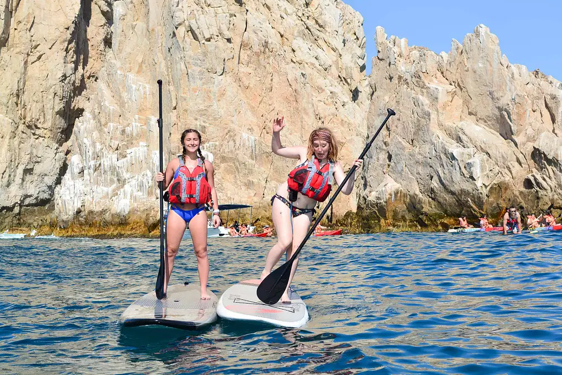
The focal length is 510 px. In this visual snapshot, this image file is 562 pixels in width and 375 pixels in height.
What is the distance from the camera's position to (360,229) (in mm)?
33795

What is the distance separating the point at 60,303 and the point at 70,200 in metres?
30.8

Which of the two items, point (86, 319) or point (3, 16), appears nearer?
point (86, 319)

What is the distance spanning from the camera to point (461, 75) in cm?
3426

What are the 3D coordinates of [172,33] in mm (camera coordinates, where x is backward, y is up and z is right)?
(-37629, 11469, -8044)

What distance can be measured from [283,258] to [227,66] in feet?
77.7

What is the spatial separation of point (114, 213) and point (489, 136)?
2511cm

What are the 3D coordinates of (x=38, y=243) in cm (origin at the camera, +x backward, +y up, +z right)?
(-2353, -261, -1130)

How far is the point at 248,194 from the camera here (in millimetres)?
36162

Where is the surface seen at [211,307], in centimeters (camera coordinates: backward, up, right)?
(-556, -132, -77)

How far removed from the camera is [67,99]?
36269 millimetres

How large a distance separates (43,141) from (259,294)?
3370 centimetres

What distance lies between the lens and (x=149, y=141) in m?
36.7

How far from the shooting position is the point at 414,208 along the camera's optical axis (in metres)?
32.3

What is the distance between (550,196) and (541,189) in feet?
2.20

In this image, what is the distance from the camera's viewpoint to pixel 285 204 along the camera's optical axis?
5836 mm

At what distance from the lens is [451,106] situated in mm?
33818

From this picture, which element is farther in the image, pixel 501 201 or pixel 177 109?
pixel 177 109

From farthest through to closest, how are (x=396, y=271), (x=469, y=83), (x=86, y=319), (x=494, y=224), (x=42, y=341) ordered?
(x=469, y=83) > (x=494, y=224) > (x=396, y=271) > (x=86, y=319) > (x=42, y=341)

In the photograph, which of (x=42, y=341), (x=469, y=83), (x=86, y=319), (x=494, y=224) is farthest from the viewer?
(x=469, y=83)

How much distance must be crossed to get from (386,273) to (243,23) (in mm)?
34176

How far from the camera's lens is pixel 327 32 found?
149 feet
